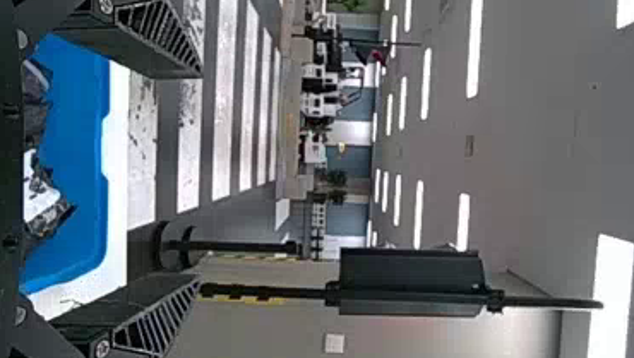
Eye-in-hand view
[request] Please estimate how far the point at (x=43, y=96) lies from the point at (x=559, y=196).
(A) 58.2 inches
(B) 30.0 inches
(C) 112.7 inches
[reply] C
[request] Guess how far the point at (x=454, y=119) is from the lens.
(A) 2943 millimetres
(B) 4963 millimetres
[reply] B
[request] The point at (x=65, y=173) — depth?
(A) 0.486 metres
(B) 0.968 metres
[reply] A
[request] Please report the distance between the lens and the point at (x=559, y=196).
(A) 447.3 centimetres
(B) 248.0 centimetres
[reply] B
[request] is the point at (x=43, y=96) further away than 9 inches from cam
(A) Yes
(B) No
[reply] A
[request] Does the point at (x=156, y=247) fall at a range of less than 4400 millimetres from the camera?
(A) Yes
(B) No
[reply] A
